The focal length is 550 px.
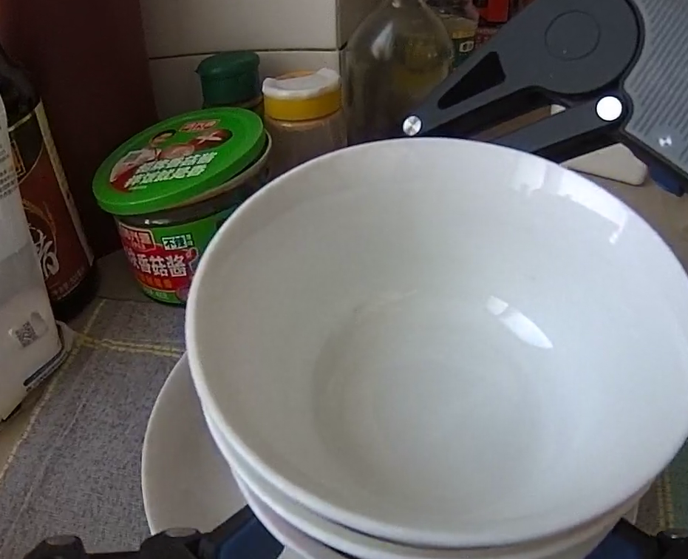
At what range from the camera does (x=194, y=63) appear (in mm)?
376

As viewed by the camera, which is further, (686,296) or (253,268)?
(253,268)

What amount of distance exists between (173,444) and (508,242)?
0.139 meters

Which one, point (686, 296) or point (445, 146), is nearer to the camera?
point (686, 296)

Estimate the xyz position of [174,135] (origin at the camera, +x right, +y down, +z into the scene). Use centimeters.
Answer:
(-10.5, -9.0, 32.1)

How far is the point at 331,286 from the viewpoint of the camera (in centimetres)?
14.5

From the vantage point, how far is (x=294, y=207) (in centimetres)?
13.7

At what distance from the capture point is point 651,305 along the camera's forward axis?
0.364 feet

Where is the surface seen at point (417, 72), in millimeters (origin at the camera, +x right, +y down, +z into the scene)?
(42, -132, 332)

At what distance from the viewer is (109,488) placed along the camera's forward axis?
0.739 ft

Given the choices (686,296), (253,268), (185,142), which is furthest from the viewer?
(185,142)

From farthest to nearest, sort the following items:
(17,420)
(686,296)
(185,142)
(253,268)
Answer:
(185,142) → (17,420) → (253,268) → (686,296)

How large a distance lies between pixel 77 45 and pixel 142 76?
64 millimetres

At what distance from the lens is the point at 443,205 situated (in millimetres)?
149

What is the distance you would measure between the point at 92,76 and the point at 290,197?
0.254 meters

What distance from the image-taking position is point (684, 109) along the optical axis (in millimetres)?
125

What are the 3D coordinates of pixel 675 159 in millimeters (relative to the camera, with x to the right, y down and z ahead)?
(86, -35, 126)

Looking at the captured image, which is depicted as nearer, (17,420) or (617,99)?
(617,99)

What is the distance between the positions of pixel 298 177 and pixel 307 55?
0.841ft

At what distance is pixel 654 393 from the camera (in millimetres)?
99

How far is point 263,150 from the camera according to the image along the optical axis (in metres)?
0.301

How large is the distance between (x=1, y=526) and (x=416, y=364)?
220 mm

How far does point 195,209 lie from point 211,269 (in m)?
0.178
